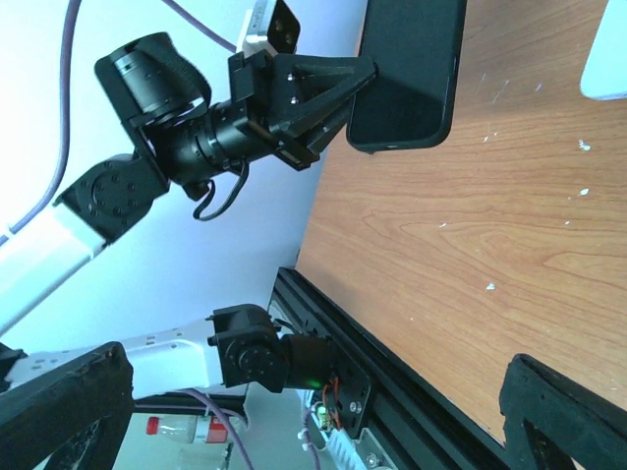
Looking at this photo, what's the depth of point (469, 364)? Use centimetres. 29.3 cm, roughly.
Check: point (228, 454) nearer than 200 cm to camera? yes
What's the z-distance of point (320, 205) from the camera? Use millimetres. I'd estimate 636 mm.
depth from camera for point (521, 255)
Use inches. I'd estimate 10.7 in.
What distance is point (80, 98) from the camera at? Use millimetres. Close to 596 mm.
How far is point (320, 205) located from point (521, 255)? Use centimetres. 39.4 cm or so.
